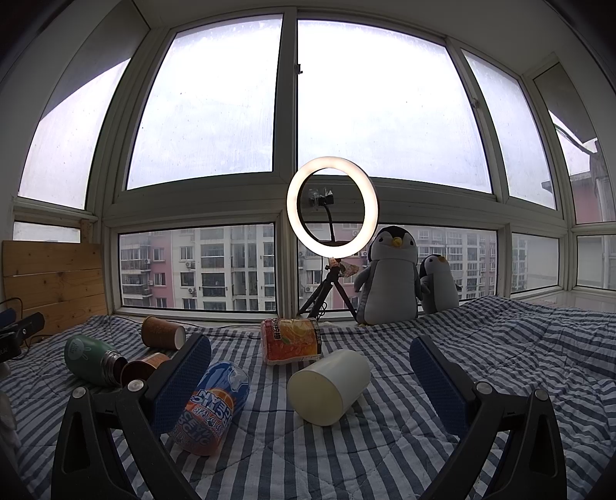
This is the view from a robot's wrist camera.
- I'd like to know the distance between the cream cup at pixel (327, 387) and the blue printed can at pixel (210, 407). In cm, please.
- Around 12.4 cm, point to point.
- I'd like to know the distance between the orange drink pack at pixel (291, 340) and the tripod at pixel (332, 277). In cm, please.
- Around 28.4 cm, point to point.
- width check, the orange drink pack vs 19 cm: is it wider
- no
